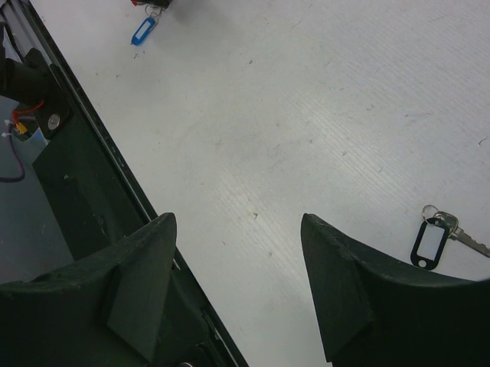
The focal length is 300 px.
Query: Someone who gets it right says the black-framed tag seen at (x=432, y=236) is on which side of the gripper in the camera view, left or right?
Result: right
Query: If the gripper visits the black-framed tag seen at (x=432, y=236) and then comes home, is the outward part of the trip rightward as seen from the wrist camera?
Result: yes
Query: If someone wants to set a spoon beside the silver key seen at (x=456, y=233) on the same side as the gripper, which side, left or right, in the camera's view should they use?
Result: left
